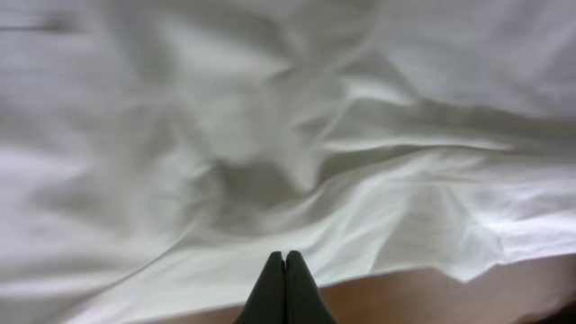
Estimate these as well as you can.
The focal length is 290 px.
farther one between the surface at (238, 283) and the surface at (405, 107): the surface at (238, 283)
depth to the surface at (520, 80): 14.1 centimetres
more remote of the surface at (65, 307) and the surface at (270, 105): the surface at (65, 307)
camera range to the surface at (164, 306): 18.3 centimetres
camera-to-surface at (358, 184) distance: 15.6 centimetres
Euclidean the surface at (358, 184)–the surface at (520, 80): 9.3 centimetres
